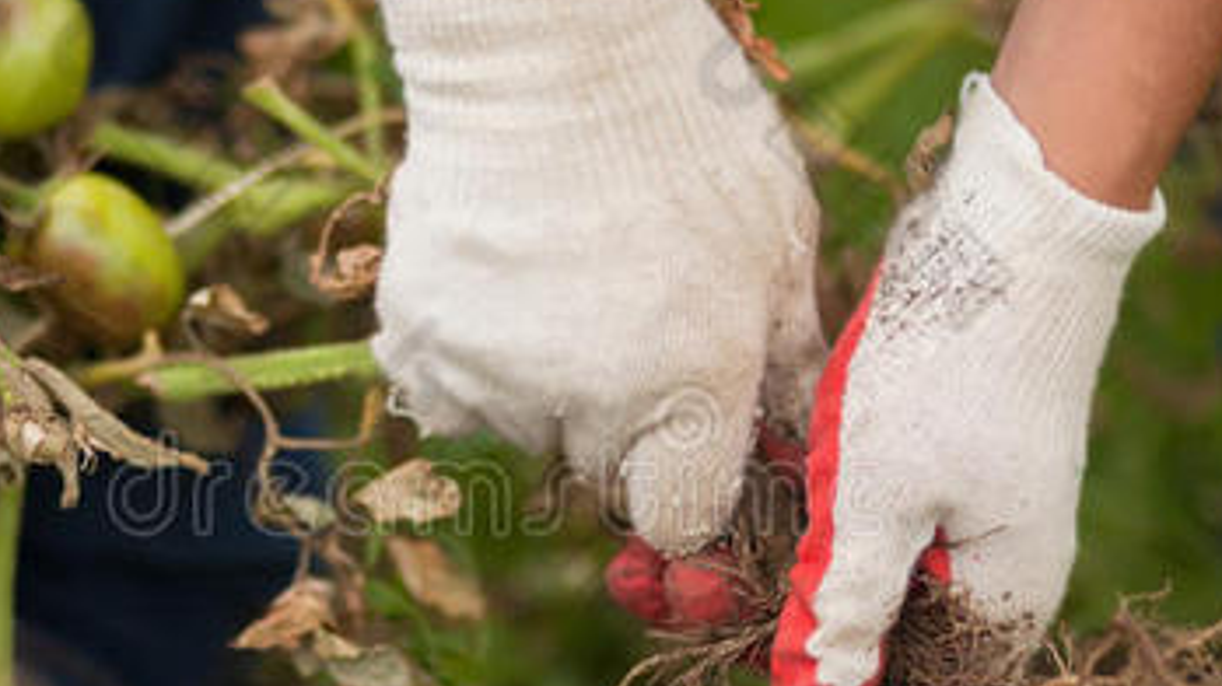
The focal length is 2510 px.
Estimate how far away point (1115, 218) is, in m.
0.660
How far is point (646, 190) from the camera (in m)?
0.680
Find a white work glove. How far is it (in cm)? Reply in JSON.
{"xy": [593, 218], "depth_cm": 67.6}
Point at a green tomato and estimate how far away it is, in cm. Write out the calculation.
Position in the image: (106, 260)
Opposite edges: (57, 183), (152, 327)
Apparent span = √((152 − 57)² + (327 − 183)²) = 173 px
Physical span ≈ 5.0 cm
Distance from the camera = focal length × physical span / apparent span = 2510 × 5.0 / 173 = 72.5 cm
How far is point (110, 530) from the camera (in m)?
0.830
